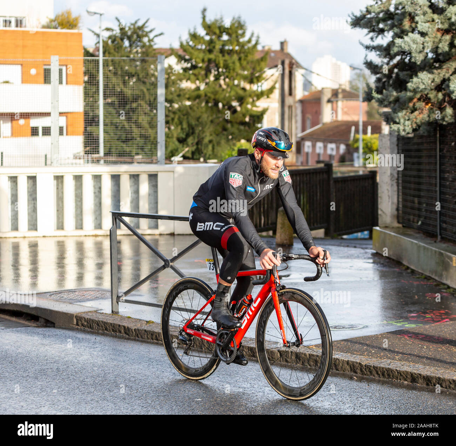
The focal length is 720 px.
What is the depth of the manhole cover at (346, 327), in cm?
684.8
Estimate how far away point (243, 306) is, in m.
5.18
